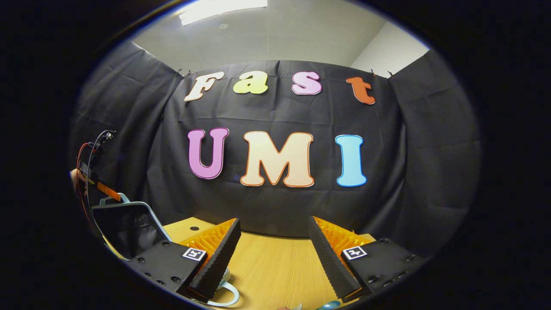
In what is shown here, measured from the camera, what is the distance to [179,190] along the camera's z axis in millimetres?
721

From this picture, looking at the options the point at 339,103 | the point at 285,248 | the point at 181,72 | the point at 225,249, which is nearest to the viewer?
the point at 225,249

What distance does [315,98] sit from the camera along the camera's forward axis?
0.78 metres

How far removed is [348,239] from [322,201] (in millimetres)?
625

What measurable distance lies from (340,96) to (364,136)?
1.115 ft

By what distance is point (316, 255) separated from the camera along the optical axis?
1.594 feet

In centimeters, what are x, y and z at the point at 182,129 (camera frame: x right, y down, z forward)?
(-63.1, -22.4, 76.0)

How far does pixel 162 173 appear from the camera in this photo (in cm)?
72.0

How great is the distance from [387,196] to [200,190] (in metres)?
1.17

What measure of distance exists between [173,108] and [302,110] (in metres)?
0.97

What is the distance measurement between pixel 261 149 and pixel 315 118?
38.0 centimetres

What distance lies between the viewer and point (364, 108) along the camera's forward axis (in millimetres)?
735

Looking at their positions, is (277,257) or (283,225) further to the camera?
(283,225)

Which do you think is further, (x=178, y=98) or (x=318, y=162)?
(x=178, y=98)

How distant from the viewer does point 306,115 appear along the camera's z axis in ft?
2.49

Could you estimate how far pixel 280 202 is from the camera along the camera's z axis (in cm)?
67.4

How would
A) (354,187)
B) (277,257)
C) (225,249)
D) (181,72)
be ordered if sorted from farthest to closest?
1. (181,72)
2. (354,187)
3. (277,257)
4. (225,249)

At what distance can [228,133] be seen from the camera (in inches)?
28.23

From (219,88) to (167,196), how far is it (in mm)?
963

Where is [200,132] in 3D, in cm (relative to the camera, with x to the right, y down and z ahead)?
(-45.7, -17.8, 73.7)

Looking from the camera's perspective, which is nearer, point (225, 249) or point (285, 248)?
point (225, 249)

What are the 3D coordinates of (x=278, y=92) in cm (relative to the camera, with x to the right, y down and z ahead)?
(1.5, -49.0, 80.5)

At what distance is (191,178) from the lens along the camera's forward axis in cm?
71.5
